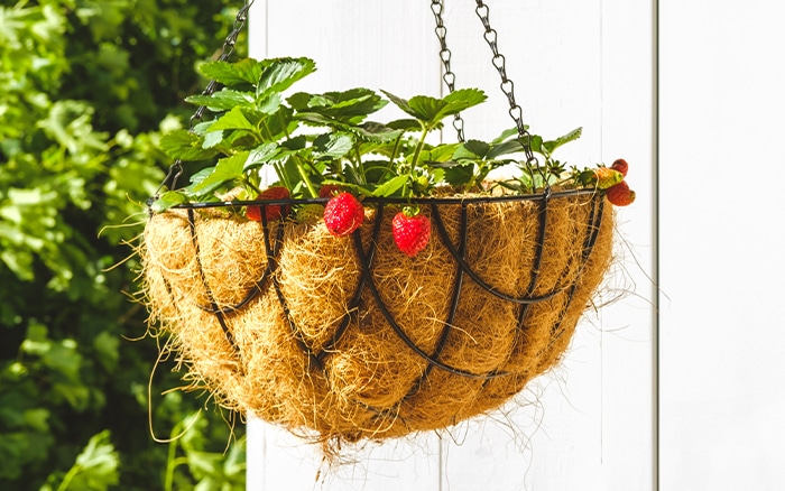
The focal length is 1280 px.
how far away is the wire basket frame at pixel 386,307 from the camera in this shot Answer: 91.9 centimetres
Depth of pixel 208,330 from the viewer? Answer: 99.1 centimetres
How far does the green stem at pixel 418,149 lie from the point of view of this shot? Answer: 97.1 centimetres
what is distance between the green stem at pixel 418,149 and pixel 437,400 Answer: 19.2 centimetres
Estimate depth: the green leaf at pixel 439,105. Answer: 93.3 centimetres
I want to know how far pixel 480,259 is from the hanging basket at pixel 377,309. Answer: 8.3 centimetres
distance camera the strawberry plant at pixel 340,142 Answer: 93.6 centimetres
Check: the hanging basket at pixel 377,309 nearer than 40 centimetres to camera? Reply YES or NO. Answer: NO
